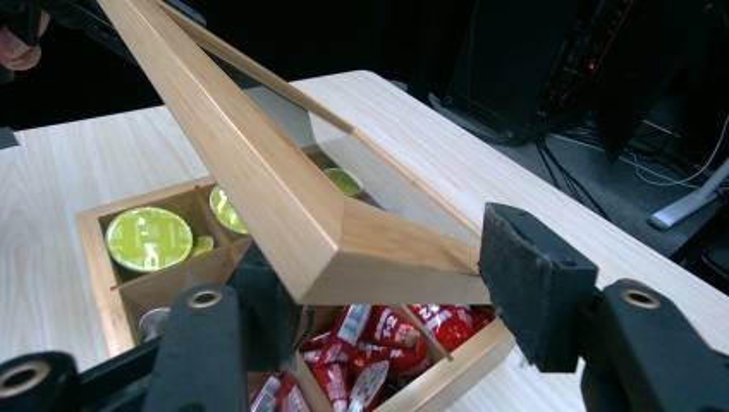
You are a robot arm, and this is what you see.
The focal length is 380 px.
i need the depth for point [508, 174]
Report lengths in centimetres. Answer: Roughly 48.5 centimetres from the viewpoint.
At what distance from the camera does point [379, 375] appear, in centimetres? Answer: Approximately 19.4 centimetres.
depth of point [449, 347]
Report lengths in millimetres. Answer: Somewhere near 216 millimetres.
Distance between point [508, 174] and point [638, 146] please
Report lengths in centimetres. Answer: Roughly 193.6 centimetres in a straight line.
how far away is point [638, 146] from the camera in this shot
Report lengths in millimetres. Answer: Close to 1938 millimetres.
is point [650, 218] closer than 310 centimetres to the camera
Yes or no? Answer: Yes
